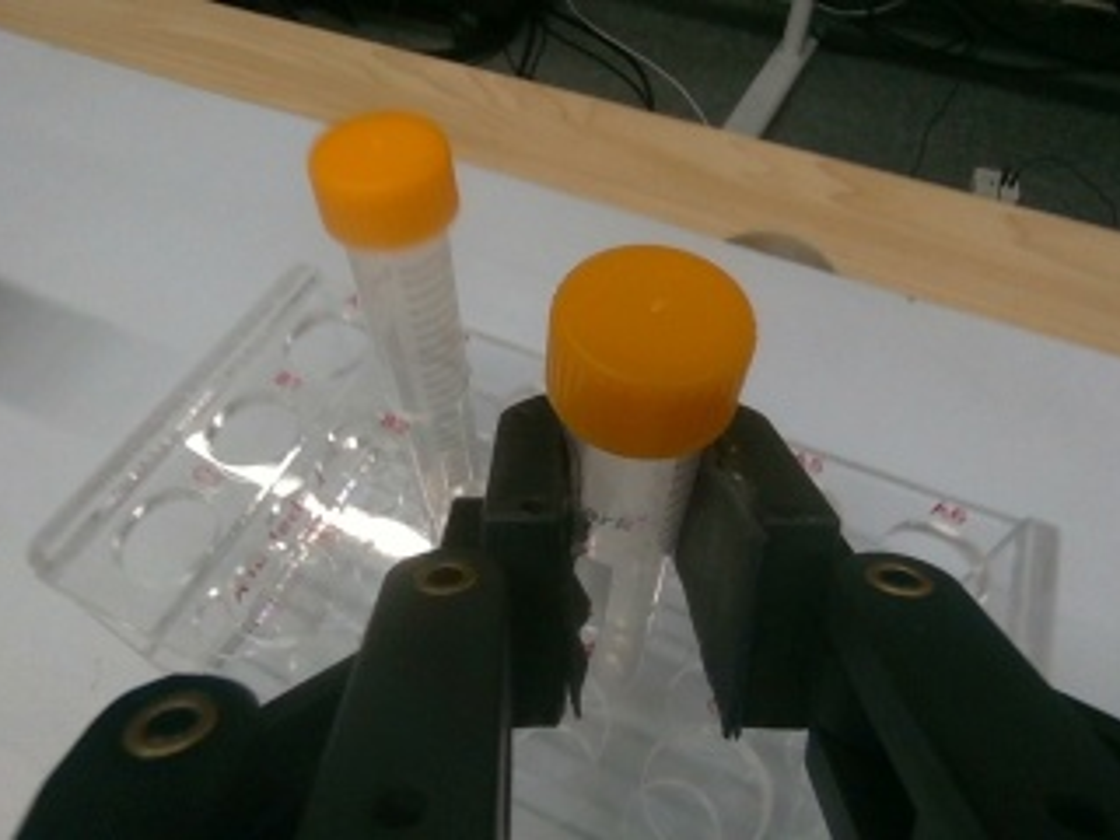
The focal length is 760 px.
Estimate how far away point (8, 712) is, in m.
0.180
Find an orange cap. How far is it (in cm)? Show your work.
Pixel: (652, 316)
Edges: (651, 246), (651, 456)
Size in the image = 456 − 246 = 210 px
Real size ≈ 2.2 cm
Depth = focal length × real size / size in the image = 760 × 2.2 / 210 = 8.0 cm
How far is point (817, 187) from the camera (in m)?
0.329
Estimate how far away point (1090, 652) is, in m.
0.189
